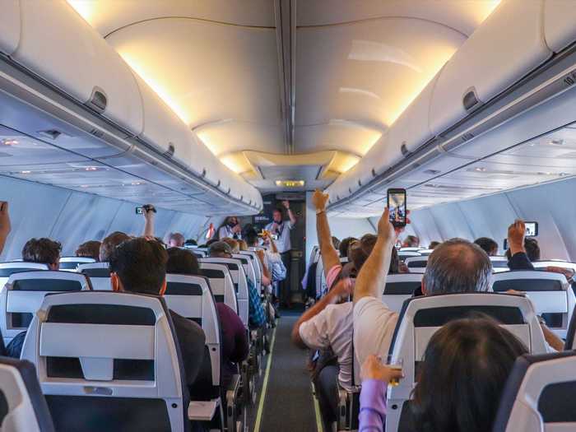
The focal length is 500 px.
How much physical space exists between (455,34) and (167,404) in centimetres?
418

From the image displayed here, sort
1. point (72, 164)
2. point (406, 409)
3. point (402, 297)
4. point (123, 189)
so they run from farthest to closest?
point (123, 189) > point (72, 164) > point (402, 297) > point (406, 409)

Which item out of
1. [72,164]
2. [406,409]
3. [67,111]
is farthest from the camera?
[72,164]

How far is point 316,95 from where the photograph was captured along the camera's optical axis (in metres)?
7.00

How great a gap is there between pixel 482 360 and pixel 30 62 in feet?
8.69

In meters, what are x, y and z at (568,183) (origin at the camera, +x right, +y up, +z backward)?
(4.23, 0.50, -7.59)

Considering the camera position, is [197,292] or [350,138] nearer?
[197,292]

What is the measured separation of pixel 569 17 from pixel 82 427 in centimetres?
291

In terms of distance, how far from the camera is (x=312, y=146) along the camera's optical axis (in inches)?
426

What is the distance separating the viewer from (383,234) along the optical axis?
2840 mm

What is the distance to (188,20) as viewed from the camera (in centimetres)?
457

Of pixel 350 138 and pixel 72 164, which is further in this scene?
pixel 350 138

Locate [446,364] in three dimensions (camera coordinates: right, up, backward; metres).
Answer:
(0.38, -0.36, -1.22)

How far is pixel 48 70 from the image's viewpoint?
2.90 meters

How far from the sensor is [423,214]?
52.3 ft

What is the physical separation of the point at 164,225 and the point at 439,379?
607 inches

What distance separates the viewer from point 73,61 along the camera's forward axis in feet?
10.5

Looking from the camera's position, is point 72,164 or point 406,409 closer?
point 406,409

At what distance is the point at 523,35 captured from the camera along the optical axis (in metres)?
2.76

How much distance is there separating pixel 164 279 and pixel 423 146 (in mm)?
3498

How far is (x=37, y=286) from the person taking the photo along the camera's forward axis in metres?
3.90

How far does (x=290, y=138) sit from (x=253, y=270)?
3.53 meters

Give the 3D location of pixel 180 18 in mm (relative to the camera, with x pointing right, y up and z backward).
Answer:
(-967, 1778, -4531)
